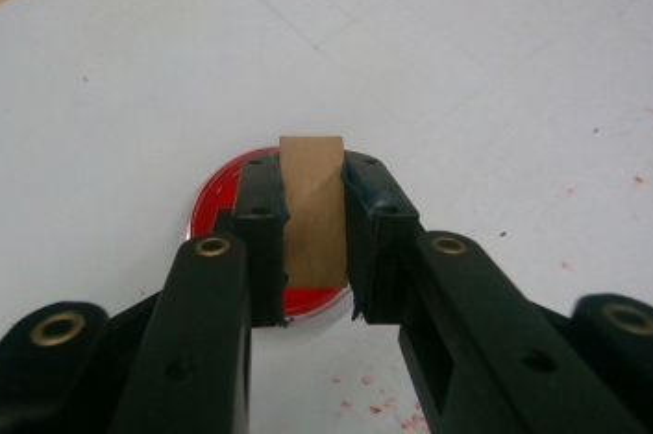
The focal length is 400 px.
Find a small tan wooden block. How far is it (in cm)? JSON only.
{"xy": [311, 154], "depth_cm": 10.6}
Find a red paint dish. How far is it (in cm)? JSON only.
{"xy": [306, 300], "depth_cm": 16.1}
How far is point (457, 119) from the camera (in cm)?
20.5
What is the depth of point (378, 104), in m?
0.209
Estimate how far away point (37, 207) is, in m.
0.193
